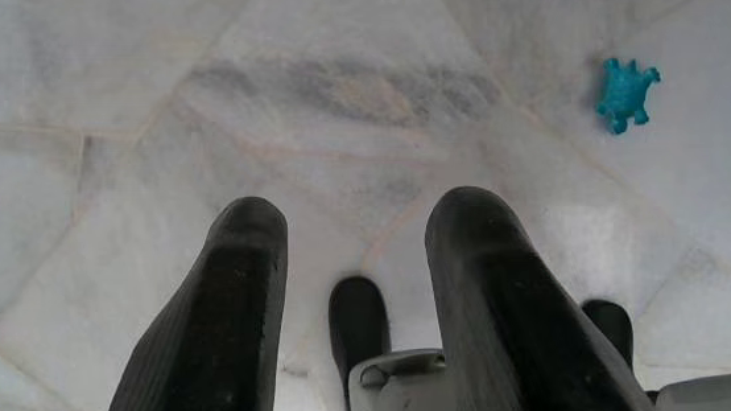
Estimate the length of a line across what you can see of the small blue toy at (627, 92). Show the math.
Actual span ≈ 9.3 cm
Opposite edges: (621, 134), (633, 59)
Apparent span = sqrt((633 - 621)^2 + (134 - 59)^2) = 76 px
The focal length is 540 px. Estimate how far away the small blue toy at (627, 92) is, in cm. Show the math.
Distance = focal length * actual span / apparent span = 540 * 9.3 / 76 = 66.1 cm
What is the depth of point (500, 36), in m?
0.67
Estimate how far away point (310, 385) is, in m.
0.65
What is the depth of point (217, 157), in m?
0.66
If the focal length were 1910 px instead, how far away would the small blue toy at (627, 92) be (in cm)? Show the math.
Distance = focal length * actual span / apparent span = 1910 * 9.3 / 76 = 233.7 cm
